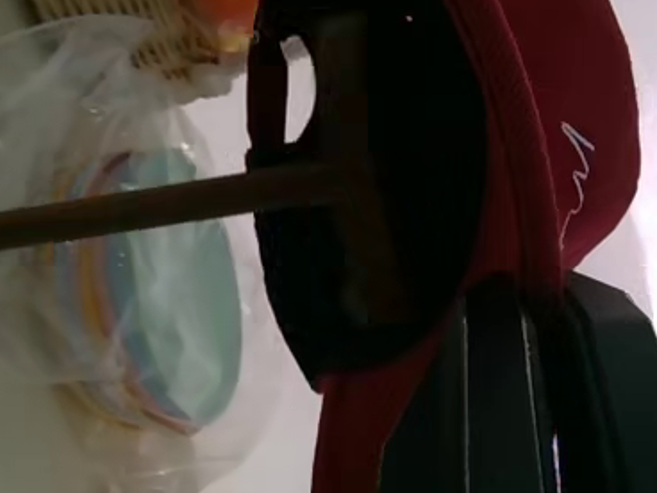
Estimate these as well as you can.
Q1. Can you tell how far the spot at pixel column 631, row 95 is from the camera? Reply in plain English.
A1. I'd say 15.2 centimeters.

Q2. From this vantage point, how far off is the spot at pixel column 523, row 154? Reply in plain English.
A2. Somewhere near 8.9 centimeters.

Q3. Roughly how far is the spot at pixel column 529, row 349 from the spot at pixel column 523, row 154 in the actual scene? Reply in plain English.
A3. Looks like 2.7 centimeters.

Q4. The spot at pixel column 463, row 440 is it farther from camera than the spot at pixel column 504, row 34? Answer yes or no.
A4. no

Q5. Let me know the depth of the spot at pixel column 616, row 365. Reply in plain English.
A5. Close to 6.9 centimeters.

